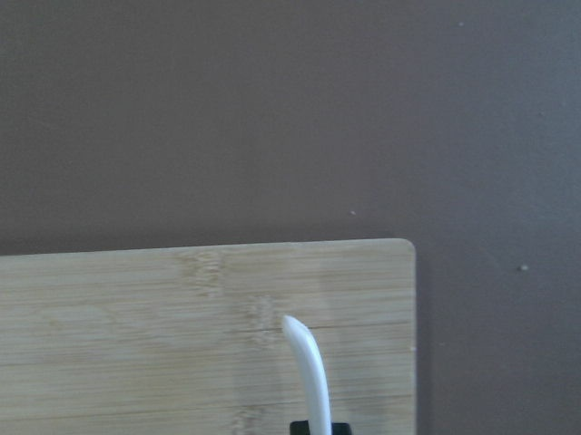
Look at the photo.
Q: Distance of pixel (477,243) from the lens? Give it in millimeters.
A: 193 millimeters
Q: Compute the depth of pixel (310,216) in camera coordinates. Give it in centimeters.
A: 18.8 centimeters
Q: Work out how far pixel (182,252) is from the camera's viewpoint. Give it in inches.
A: 6.7 inches
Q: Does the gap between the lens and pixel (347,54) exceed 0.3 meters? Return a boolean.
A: false
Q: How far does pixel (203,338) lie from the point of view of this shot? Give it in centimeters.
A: 17.0 centimeters
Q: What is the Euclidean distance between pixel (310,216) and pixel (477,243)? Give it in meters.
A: 0.078 meters
